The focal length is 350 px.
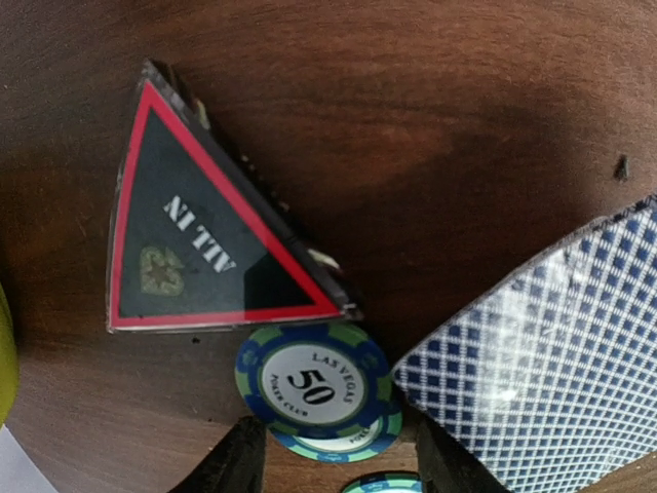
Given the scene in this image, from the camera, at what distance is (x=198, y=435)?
0.10 meters

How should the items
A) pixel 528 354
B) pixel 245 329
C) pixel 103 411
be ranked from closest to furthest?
pixel 528 354, pixel 245 329, pixel 103 411

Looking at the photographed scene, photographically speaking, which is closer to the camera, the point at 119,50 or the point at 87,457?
the point at 119,50

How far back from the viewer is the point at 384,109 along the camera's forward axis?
64 millimetres

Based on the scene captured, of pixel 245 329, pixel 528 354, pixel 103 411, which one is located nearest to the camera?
pixel 528 354

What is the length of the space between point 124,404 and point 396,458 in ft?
0.32

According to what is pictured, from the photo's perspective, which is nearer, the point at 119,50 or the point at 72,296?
the point at 119,50

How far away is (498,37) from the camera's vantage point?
56 millimetres

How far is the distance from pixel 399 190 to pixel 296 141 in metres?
0.02

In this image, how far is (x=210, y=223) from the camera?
6.4cm

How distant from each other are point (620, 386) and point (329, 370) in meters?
0.07

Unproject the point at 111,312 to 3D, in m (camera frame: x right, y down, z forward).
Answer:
(-0.057, 0.014, 0.073)

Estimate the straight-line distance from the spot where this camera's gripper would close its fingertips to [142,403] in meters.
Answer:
0.07

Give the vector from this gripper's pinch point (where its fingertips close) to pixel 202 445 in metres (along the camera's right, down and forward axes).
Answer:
(-0.049, 0.015, 0.011)

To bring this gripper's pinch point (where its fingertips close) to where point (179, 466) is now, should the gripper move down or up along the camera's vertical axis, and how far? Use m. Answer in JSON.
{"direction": "down", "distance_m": 0.033}

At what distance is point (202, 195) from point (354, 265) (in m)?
0.04

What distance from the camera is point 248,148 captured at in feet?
0.22

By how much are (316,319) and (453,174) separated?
42 millimetres

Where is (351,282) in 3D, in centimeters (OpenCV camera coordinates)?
(0.3, 0.6, 7.6)

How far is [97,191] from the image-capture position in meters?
0.07

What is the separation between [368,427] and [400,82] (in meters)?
0.08

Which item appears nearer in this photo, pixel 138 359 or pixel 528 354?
pixel 528 354

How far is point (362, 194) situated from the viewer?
7.0 cm

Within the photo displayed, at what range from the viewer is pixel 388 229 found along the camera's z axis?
0.07m

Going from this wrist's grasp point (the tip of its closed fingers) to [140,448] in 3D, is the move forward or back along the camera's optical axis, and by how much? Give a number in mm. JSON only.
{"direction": "forward", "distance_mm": 18}

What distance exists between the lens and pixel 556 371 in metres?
0.06

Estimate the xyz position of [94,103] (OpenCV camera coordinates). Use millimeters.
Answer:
(-61, -38, 66)
